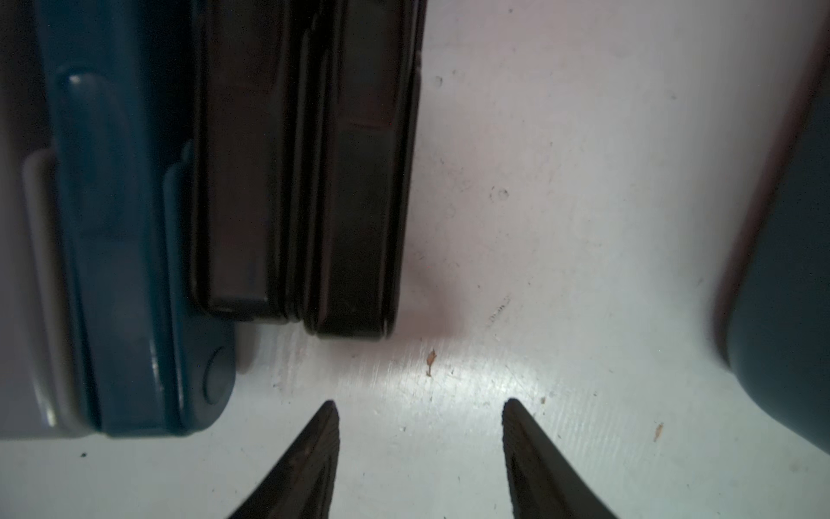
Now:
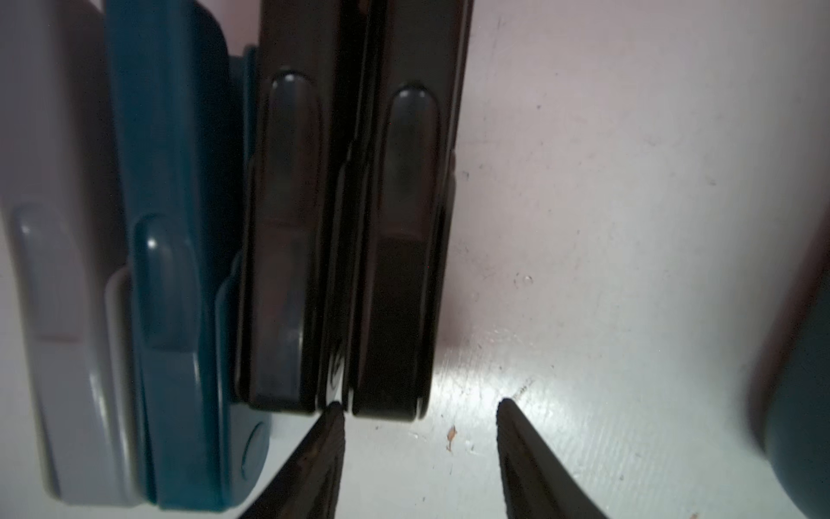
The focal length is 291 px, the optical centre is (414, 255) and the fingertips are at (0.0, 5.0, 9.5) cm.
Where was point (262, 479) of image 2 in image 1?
[229, 410]
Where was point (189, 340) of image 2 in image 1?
[133, 227]
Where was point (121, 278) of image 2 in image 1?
[44, 160]
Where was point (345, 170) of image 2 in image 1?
[309, 40]
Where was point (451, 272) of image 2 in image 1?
[423, 181]
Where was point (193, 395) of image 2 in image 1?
[140, 295]
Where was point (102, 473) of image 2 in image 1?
[30, 396]
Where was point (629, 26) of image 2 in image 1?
out of view
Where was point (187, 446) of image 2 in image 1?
[136, 361]
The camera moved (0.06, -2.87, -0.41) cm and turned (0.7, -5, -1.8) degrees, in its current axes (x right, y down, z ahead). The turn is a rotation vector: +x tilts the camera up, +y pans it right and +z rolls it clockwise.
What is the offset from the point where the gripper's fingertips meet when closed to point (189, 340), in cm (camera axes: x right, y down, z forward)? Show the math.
Same point in image 1: (133, 227)
Lens distortion: small
With the camera's turn undone = (133, 227) rotated by (-0.7, 5, 1.8) degrees = (180, 225)
Parallax in y = 225 - 340 = -115 px
Pixels from centre = 225 - 255 = -30 px
Depth = (focal length × move down - pixels from centre × move ahead) / parallax = (291 × (-2.87) - (-30) × (-0.41)) / (-115) = (-835.17 - 12.3) / (-115) = -847.47 / (-115) = 7.4 cm
Right of the camera ≈ -5.7 cm
Down from the camera ≈ 2.0 cm
Offset = (right, down, depth) - fingertips = (-5.7, 2.0, 7.4) - (0.0, 5.0, 9.5) = (-5.7, -3.0, -2.1) cm
Between the fingers? no
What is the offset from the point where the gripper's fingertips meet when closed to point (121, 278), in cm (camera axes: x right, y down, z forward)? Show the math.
Same point in image 1: (44, 160)
Lens distortion: small
With the camera's turn undone = (44, 160) rotated by (-0.7, 5, 1.8) degrees = (108, 163)
Parallax in y = 163 - 278 = -115 px
Pixels from centre = 163 - 255 = -92 px
Depth = (focal length × move down - pixels from centre × move ahead) / parallax = (291 × (-2.87) - (-92) × (-0.41)) / (-115) = (-835.17 - 37.72) / (-115) = -872.89 / (-115) = 7.6 cm
Right of the camera = (x - centre x) × depth / focal length = (121 - 414) × 7.6 / 291 = -7.7 cm
Down from the camera = (y - centre y) × depth / focal length = (278 - 255) × 7.6 / 291 = 0.6 cm
Offset = (right, down, depth) - fingertips = (-7.7, 0.6, 7.6) - (0.0, 5.0, 9.5) = (-7.7, -4.4, -1.9) cm
Between the fingers? no
